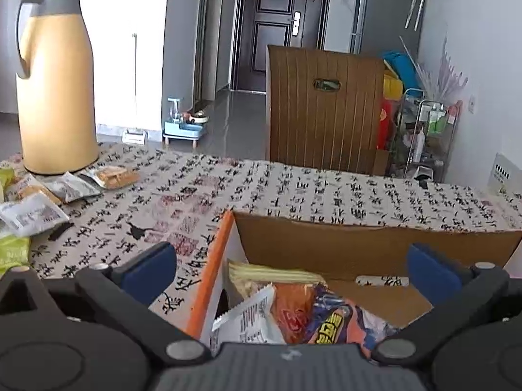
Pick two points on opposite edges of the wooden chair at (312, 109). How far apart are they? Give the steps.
Real span: about 37.8 cm
Opposite edges: (266, 105), (381, 115)
Apparent span = sqrt((381 - 266)^2 + (115 - 105)^2) = 115 px
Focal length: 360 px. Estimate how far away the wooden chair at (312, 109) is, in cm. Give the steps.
Distance = focal length * real span / apparent span = 360 * 37.8 / 115 = 118.3 cm
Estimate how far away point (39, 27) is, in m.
0.413
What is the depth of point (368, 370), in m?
0.054
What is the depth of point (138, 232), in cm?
39.0
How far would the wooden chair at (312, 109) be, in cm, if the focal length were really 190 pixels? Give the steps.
Distance = focal length * real span / apparent span = 190 * 37.8 / 115 = 62.5 cm
